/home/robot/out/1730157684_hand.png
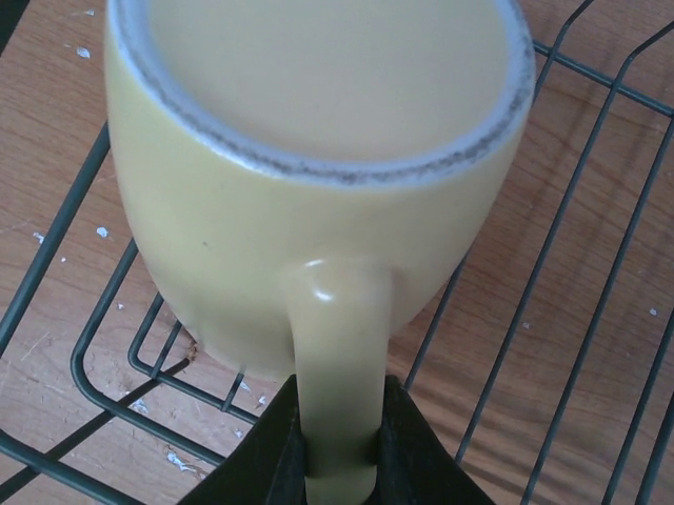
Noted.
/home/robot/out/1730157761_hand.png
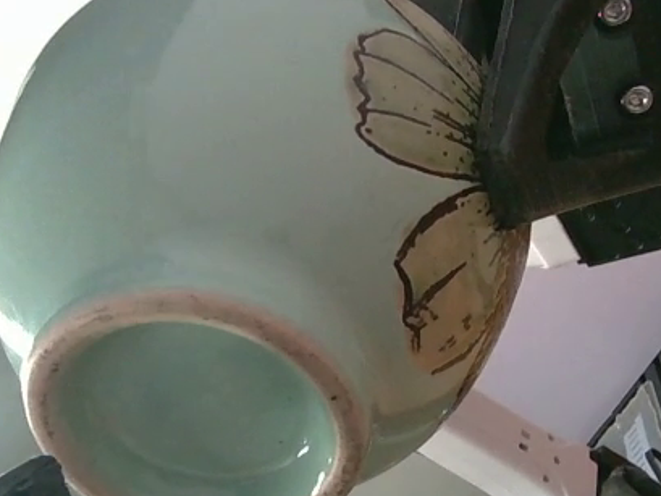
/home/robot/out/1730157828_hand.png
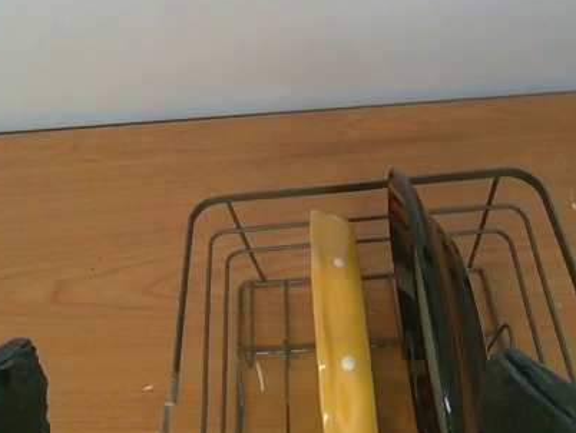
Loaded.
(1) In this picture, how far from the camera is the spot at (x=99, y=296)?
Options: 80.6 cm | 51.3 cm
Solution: 51.3 cm
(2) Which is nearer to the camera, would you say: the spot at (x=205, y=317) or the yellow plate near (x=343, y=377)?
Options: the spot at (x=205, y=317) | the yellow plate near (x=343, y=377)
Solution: the yellow plate near (x=343, y=377)
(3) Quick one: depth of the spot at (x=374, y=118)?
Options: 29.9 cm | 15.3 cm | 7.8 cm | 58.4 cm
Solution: 58.4 cm
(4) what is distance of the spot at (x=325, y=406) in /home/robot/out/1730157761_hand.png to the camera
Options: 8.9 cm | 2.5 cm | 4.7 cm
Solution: 8.9 cm
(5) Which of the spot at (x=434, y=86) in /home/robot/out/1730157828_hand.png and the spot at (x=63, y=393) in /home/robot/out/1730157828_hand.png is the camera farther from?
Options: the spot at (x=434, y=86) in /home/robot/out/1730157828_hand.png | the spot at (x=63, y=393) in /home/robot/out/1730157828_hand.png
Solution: the spot at (x=434, y=86) in /home/robot/out/1730157828_hand.png
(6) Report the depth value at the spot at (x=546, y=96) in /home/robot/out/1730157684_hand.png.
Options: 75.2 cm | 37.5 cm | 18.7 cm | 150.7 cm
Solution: 18.7 cm
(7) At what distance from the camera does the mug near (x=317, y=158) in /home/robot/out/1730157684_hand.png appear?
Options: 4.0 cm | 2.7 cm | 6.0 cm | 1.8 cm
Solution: 6.0 cm
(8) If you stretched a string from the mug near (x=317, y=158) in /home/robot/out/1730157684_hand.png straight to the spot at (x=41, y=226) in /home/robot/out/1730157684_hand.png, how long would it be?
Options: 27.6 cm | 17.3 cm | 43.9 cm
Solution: 17.3 cm
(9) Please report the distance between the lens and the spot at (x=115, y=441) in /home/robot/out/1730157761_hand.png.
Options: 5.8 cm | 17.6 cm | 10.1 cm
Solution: 10.1 cm
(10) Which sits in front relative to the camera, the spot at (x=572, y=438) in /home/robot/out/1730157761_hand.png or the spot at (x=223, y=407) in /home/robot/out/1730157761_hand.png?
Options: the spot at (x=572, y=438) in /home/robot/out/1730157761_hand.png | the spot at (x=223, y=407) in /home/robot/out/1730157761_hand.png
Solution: the spot at (x=223, y=407) in /home/robot/out/1730157761_hand.png
